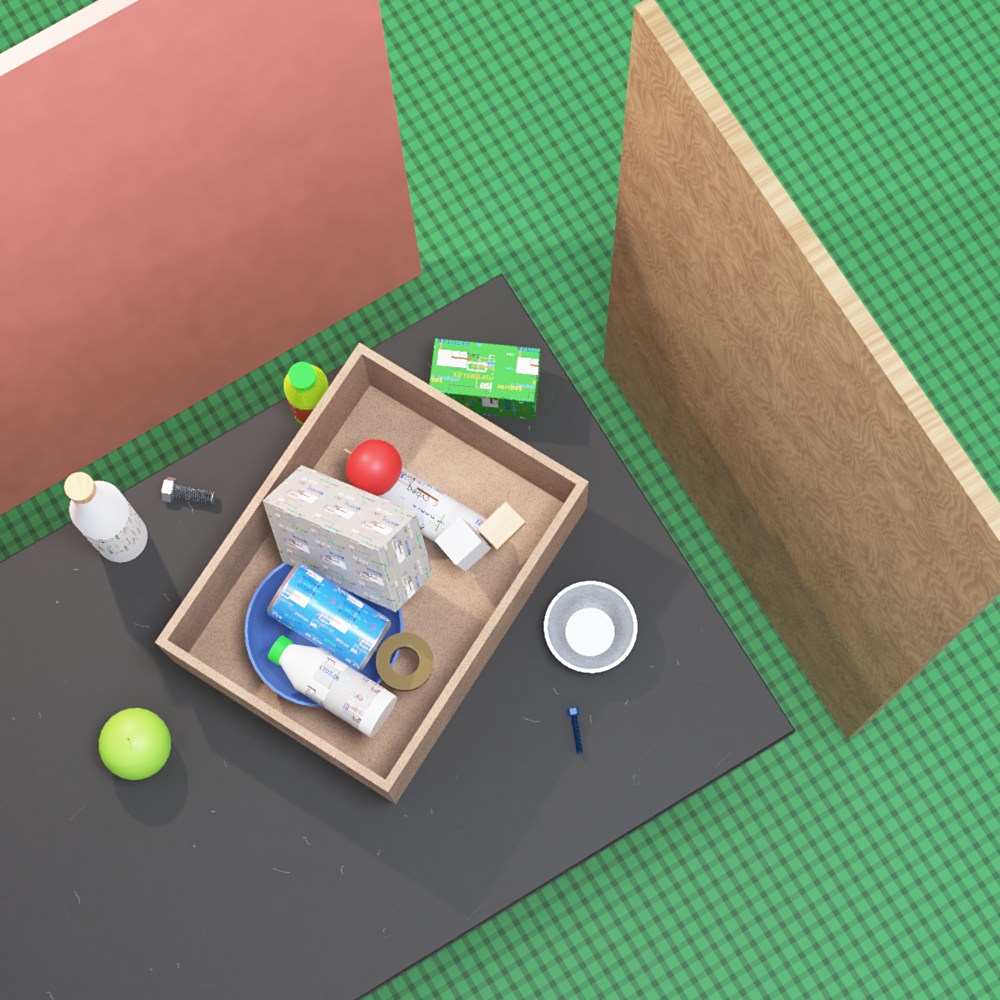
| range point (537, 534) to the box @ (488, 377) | 0.19 meters |
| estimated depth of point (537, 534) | 2.44 meters |
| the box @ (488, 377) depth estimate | 2.41 meters |
